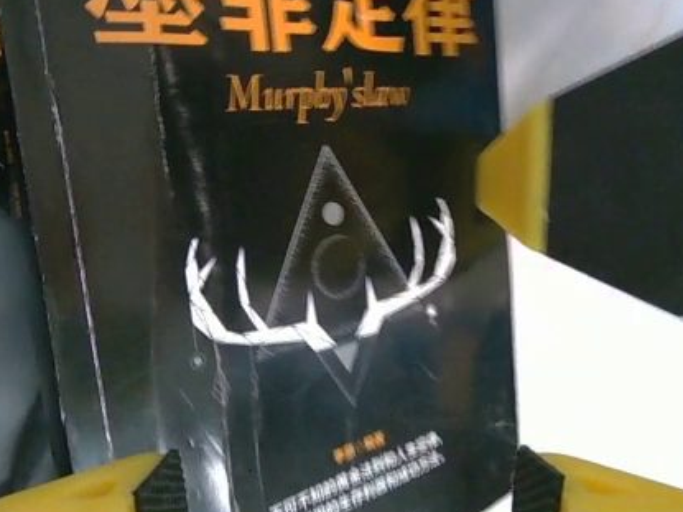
Which is the more faraway one, the point at (247, 112) or the point at (471, 150)?
Answer: The point at (471, 150).
Which is the more faraway one, the point at (92, 305) or the point at (361, 489)?
Answer: The point at (361, 489).
Which is the more faraway one, the book seen at (288, 180) or the point at (32, 195)?
Answer: The book seen at (288, 180).
Which is the more faraway one, the point at (552, 501) or the point at (613, 310)?
Answer: The point at (613, 310).
